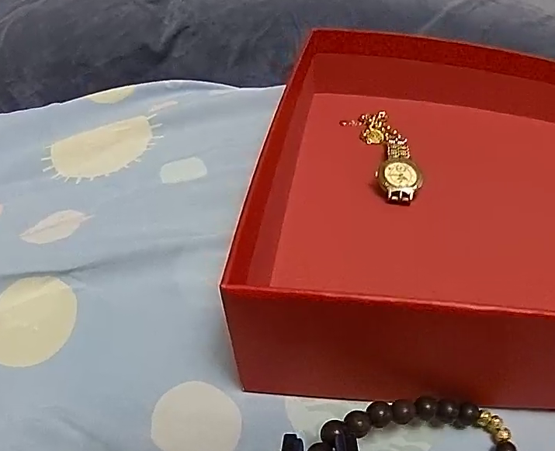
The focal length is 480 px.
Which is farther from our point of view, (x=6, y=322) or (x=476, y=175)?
(x=476, y=175)

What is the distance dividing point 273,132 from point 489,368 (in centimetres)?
11.8

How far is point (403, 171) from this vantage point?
230 mm

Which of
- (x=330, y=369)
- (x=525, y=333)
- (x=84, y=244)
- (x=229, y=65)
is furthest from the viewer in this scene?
(x=229, y=65)

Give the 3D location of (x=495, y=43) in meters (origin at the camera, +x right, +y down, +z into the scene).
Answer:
(0.324, -0.301, 0.660)

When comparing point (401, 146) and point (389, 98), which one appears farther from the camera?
point (389, 98)

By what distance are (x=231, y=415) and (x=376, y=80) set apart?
247mm

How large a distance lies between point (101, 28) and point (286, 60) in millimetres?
309

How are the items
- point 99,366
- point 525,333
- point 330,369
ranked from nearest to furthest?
point 525,333 → point 330,369 → point 99,366

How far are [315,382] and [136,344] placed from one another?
0.068m

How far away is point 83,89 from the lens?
0.758 metres

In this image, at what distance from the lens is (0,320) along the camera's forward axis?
17.6 cm

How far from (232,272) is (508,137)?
23.3cm

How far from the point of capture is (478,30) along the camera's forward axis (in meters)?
0.659

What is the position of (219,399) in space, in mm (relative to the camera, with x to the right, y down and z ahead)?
(-19, 55, 147)

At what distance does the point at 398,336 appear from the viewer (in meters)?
0.121

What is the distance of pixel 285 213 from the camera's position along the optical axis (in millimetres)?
217

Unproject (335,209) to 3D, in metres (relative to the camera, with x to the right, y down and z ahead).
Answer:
(0.027, -0.007, 0.223)

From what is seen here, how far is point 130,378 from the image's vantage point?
154 mm

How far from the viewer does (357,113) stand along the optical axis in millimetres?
301

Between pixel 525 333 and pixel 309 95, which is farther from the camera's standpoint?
pixel 309 95

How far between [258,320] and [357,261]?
3.14 inches

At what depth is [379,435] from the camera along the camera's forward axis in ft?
0.445
